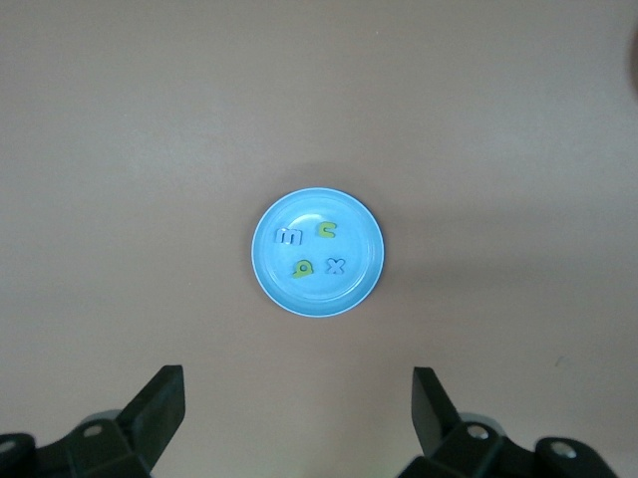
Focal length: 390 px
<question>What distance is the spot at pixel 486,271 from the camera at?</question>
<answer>approx. 617 mm</answer>
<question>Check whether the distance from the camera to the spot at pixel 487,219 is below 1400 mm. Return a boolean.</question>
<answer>true</answer>
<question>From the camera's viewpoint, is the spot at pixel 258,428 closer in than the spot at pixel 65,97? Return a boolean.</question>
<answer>false</answer>
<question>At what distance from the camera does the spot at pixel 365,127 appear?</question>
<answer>approx. 580 mm</answer>
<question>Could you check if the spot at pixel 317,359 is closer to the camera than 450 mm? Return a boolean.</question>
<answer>false</answer>
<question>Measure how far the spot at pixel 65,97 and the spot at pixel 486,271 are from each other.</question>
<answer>approx. 699 mm</answer>
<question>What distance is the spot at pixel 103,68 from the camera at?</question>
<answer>approx. 564 mm</answer>
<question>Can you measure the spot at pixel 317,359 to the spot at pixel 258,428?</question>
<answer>approx. 162 mm</answer>
